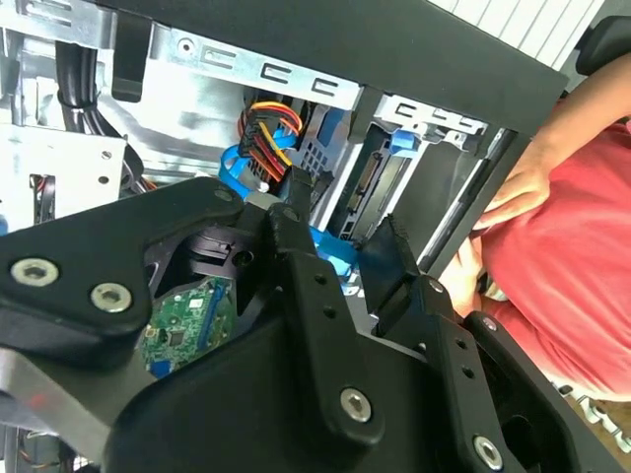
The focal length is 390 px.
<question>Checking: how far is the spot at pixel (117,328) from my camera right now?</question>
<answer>6.0 centimetres</answer>
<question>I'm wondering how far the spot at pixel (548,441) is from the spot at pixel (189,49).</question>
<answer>14.4 centimetres</answer>
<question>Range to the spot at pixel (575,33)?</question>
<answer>45.5 centimetres</answer>
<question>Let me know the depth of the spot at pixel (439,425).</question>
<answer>7.3 centimetres</answer>
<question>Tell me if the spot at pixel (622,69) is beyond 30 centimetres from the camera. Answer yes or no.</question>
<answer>yes</answer>
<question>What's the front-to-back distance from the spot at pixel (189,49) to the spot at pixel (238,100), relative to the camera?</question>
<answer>19.5 centimetres</answer>
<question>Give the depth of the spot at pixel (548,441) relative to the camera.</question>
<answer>8.4 centimetres</answer>
